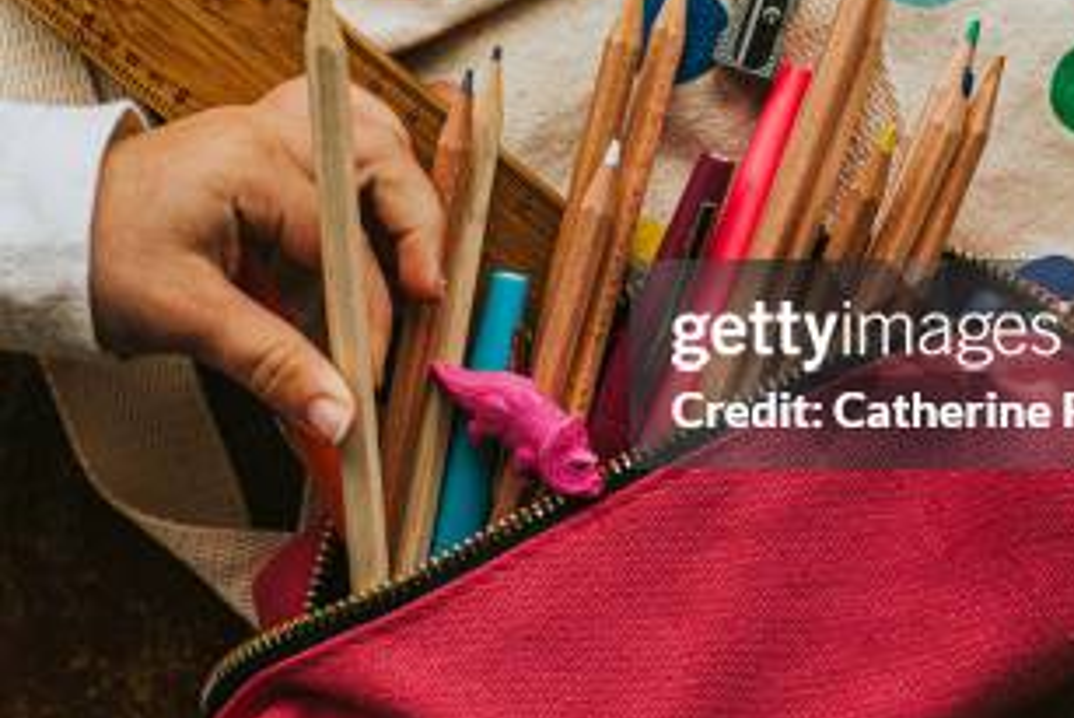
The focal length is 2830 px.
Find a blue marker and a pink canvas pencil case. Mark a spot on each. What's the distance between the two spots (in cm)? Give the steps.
Blue marker: at (463, 453), depth ≈ 64.5 cm
Pink canvas pencil case: at (690, 660), depth ≈ 62.4 cm
Difference in the image plane ≈ 6.7 cm
Depth difference = 64.5 - 62.4 = 2.1 cm
Total distance = √(difference in the image plane² + depth difference²) = √(6.7² + 2.1²) = 7.0 cm
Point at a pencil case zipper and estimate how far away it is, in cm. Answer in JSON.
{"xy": [557, 506], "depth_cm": 62.4}
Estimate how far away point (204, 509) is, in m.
0.710
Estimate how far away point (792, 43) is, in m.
0.697
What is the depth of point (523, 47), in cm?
70.3
